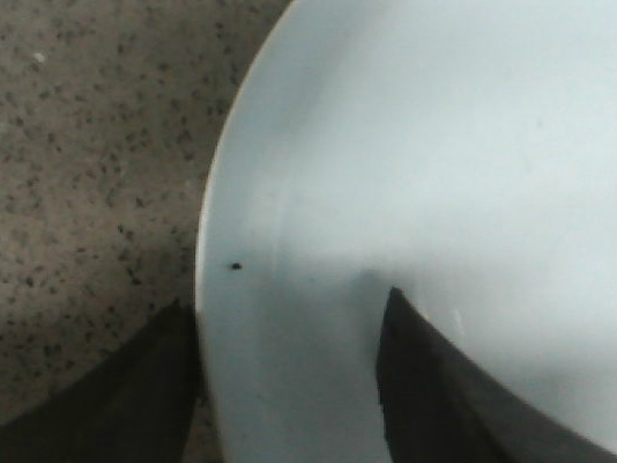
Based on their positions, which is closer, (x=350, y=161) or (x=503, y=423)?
(x=503, y=423)

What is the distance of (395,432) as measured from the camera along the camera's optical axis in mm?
115

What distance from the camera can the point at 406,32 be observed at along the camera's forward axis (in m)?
0.127

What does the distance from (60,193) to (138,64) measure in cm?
3.4

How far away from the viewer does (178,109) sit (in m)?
0.129

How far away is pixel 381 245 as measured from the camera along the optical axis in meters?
0.131

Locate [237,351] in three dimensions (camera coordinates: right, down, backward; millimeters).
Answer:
(-15, 26, -124)

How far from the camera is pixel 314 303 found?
12.9 centimetres

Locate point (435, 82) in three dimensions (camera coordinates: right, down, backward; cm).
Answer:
(2.9, -3.4, -13.0)

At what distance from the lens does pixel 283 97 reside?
0.123 metres

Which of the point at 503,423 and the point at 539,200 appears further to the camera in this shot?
the point at 539,200

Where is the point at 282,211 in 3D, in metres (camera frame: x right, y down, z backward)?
(-0.006, -0.005, -0.127)

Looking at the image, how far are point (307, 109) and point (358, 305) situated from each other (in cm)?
4.6

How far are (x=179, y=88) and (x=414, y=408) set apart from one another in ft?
0.278

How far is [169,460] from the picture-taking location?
4.20 inches

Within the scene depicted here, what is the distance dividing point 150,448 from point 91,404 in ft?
0.067

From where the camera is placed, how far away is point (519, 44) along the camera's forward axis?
131mm

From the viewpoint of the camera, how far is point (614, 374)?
135mm

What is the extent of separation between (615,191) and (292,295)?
7.9 cm

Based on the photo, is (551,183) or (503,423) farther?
(551,183)

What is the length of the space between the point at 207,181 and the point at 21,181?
0.042 m
